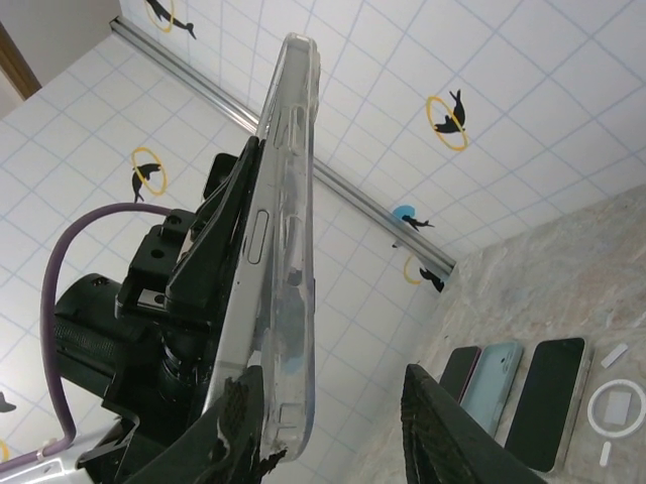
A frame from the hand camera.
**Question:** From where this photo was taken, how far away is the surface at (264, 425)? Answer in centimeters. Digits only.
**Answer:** 9

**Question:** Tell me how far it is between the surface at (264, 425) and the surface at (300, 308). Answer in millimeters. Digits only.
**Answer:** 29

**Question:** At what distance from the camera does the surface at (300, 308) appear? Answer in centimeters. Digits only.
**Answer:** 10

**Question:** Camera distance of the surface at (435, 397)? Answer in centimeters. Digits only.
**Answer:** 7

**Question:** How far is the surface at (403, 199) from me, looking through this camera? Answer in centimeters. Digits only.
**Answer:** 86

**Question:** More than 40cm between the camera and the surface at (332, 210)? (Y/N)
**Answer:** Y

